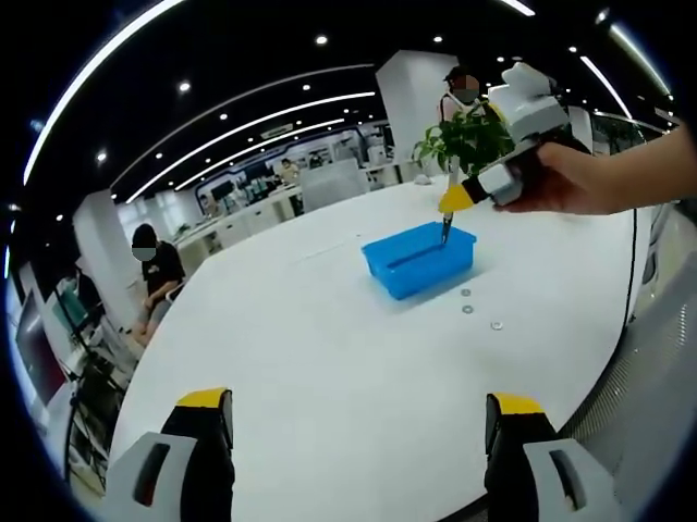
The Euclidean distance from the tweezers located at [447, 226] to pixel [281, 241] measures 66 centimeters.
From pixel [323, 342] to the potted plant located at [469, 135] it is 68 centimeters.
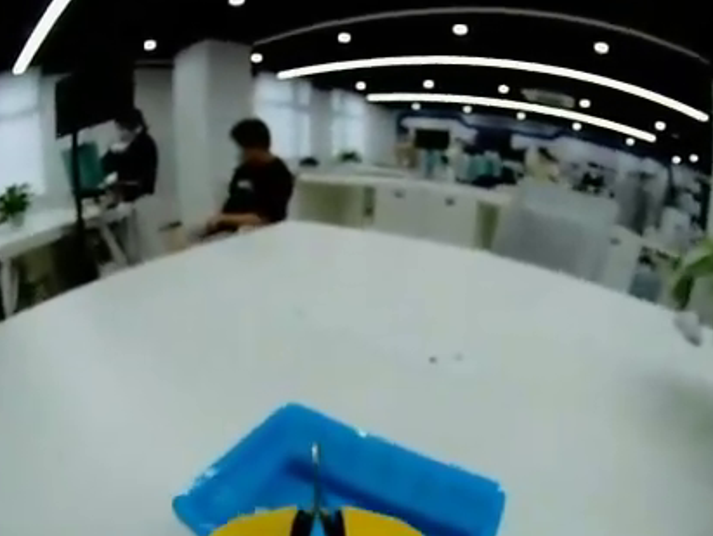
The Euclidean distance from pixel [188, 323] to the container located at [408, 491] measures 40 centimeters.
From pixel [30, 153] to pixel [233, 92] it is 238 centimeters.
